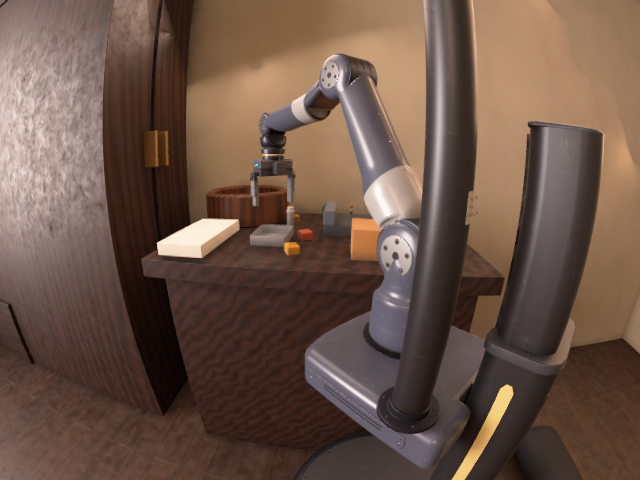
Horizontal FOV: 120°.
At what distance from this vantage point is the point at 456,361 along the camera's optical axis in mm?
458

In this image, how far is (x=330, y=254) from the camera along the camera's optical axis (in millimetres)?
937

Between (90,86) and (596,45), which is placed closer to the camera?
(90,86)

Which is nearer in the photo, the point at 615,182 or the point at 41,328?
the point at 41,328

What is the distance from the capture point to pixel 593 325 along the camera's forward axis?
61.22 inches

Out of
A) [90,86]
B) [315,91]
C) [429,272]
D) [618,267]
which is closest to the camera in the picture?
[429,272]

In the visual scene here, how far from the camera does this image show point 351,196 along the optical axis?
1487mm

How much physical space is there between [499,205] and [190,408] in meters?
1.908

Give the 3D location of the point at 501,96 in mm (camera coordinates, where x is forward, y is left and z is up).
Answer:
(1256, -930, 735)

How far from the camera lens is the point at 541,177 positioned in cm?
26.9

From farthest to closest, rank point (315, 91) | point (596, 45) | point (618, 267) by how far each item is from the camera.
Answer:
point (618, 267) > point (596, 45) > point (315, 91)

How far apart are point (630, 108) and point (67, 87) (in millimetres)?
3022

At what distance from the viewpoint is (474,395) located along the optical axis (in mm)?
362

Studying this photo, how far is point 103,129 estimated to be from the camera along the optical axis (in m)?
0.827

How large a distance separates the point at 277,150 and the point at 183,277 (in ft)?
1.532

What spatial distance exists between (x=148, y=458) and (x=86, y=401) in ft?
1.866

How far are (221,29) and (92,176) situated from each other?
1016 millimetres

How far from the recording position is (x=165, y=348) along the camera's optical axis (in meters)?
1.290

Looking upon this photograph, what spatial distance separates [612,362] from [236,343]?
96.90 inches

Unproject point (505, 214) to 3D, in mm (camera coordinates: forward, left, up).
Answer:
(1427, -993, 137)

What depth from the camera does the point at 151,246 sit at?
1.198 m

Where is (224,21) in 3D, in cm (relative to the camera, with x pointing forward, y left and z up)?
(127.2, 50.4, 115.2)
